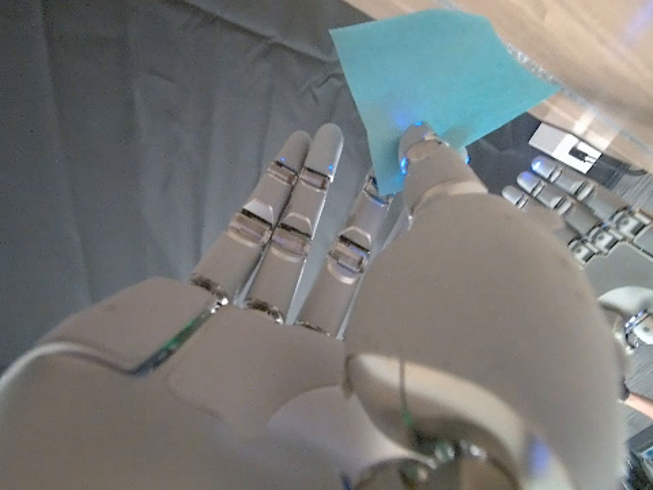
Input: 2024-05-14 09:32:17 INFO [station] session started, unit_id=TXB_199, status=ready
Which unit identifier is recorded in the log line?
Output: The recorded unit identifier is TXB_199.
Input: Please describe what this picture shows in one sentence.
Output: A grey robotic hand pinches a thin blue-green sheet in front of a dark cloth, with a second robotic hand visible at the right.
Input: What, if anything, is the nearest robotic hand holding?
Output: A thin blue-green sheet
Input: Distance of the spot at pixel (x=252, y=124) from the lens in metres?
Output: 0.502 m
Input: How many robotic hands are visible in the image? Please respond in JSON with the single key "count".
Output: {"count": 2}
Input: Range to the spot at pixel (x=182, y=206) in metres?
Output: 0.551 m
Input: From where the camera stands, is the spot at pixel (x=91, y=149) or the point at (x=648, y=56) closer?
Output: the point at (x=648, y=56)
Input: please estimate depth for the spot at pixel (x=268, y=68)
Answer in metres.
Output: 0.465 m
